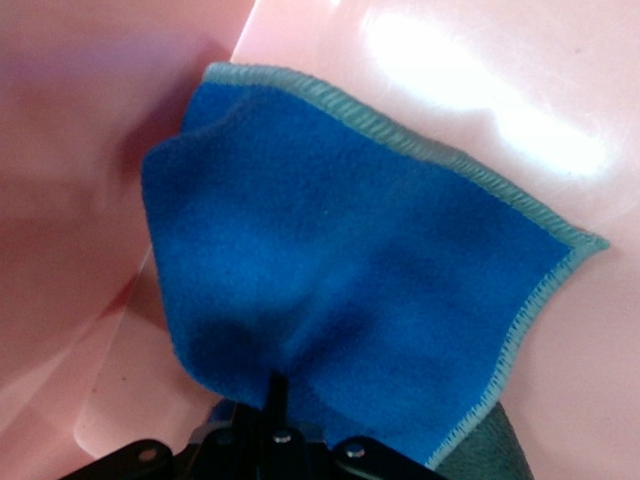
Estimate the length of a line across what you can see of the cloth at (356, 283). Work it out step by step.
True span ≈ 13.8 cm
Endpoints: (147, 156), (508, 376)
Span in pixels = √((508 − 147)² + (376 − 156)²) = 423 px
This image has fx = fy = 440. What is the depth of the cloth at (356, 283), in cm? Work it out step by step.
Depth = focal length × true span / span in pixels = 440 × 13.8 / 423 = 14.4 cm
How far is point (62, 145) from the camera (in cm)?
11.1
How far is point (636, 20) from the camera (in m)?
0.12
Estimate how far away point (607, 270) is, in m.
0.14
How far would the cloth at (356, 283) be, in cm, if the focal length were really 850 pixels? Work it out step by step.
Depth = focal length × true span / span in pixels = 850 × 13.8 / 423 = 27.7 cm
